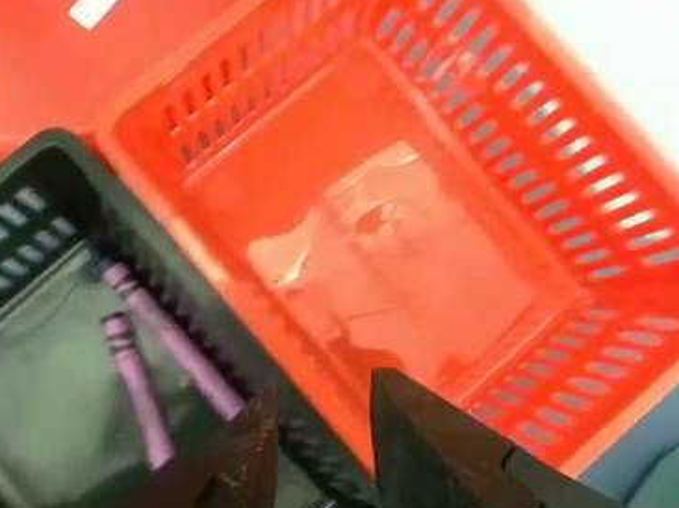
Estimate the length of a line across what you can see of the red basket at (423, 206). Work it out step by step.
True size ≈ 15.3 cm
Opposite edges: (237, 3), (622, 430)
Size in the image = √((622 − 237)² + (430 − 3)²) = 575 px
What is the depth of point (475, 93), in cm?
19.2
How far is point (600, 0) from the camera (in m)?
0.221
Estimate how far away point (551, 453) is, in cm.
16.4
